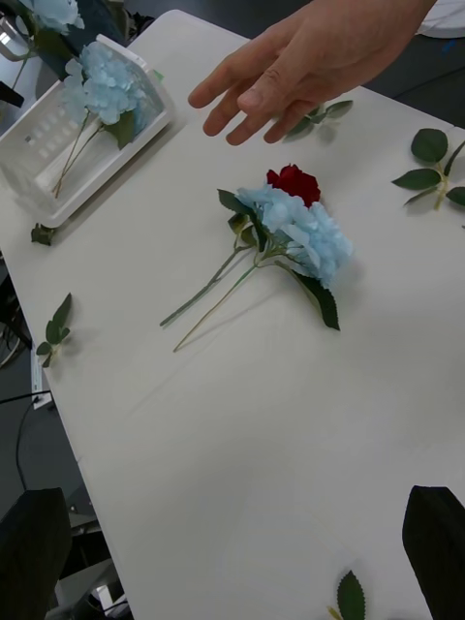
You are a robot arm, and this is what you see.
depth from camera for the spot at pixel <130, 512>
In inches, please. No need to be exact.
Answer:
Estimated at 20 in.
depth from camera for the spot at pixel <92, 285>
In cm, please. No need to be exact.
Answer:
Approximately 70 cm.
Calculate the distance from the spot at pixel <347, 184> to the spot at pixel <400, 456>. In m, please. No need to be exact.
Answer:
About 0.38 m, straight-line.
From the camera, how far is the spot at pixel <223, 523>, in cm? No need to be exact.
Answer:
Roughly 44 cm.
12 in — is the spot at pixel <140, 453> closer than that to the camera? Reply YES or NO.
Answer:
NO
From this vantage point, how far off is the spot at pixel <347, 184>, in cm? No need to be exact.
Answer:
It's roughly 56 cm from the lens.
